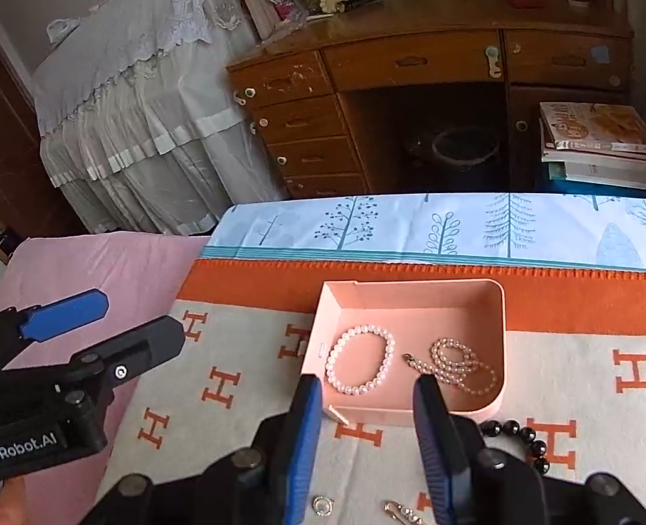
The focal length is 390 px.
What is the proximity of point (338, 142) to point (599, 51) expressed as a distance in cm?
85.2

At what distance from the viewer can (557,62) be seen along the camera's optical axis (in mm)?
726

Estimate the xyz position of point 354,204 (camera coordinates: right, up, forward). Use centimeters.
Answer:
(4.4, 8.2, 53.6)

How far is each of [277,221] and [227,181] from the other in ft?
2.921

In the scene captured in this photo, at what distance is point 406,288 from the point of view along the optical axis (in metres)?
0.365

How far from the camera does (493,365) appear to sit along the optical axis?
312 millimetres

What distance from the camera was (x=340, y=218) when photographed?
52.7 centimetres

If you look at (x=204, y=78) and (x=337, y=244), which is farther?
(x=204, y=78)

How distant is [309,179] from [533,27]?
945 millimetres

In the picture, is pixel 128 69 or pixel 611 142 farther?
pixel 128 69

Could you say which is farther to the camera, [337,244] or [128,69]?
[128,69]

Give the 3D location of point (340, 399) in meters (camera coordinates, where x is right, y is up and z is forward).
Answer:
(0.015, -0.131, 0.350)

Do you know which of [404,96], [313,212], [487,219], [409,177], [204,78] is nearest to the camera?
[487,219]

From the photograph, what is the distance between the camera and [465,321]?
0.355m

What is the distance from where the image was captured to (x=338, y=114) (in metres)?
1.142

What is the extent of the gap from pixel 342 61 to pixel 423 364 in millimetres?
925

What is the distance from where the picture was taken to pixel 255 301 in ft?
1.573

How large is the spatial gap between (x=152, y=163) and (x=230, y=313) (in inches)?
48.33

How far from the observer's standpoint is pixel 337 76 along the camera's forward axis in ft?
3.388

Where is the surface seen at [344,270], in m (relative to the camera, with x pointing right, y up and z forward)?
(0.025, -0.009, 0.459)

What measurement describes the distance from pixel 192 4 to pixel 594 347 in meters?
1.425

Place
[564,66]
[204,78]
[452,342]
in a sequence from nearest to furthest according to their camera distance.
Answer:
1. [452,342]
2. [564,66]
3. [204,78]

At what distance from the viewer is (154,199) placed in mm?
1583
